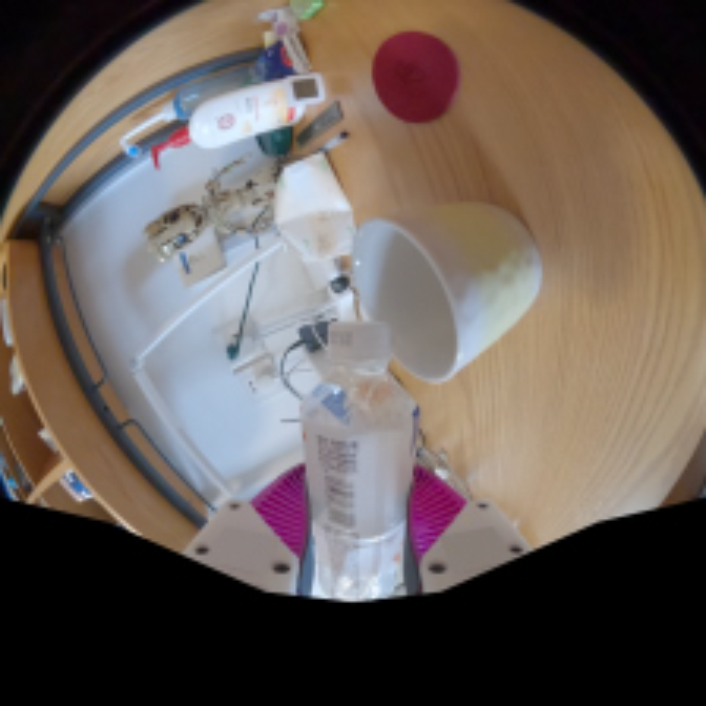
- If you measured straight from point (515, 237) to the white cup at (461, 291) with a ruler, what would you get, in centimetres? Format: JSON
- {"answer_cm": 5.9}
- If you measured straight from point (269, 332) to point (521, 348) with a ruler, what would you get, in centimetres? Format: JSON
- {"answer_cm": 44.4}
- If you measured straight from point (345, 297) to point (376, 269) with a ruler, what would you get, in centimetres? Format: JSON
- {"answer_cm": 24.0}
- If you measured straight from point (398, 288) to point (578, 341) with a ruler, what would you get, in centimetres? Format: JSON
- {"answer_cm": 12.2}
